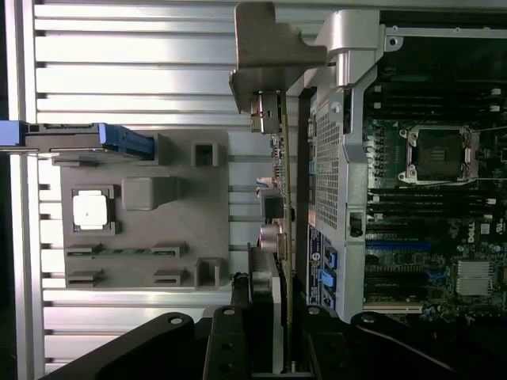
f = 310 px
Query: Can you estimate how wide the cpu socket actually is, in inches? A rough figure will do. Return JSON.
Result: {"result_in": 3}
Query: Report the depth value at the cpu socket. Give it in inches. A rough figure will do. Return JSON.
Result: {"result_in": 15}
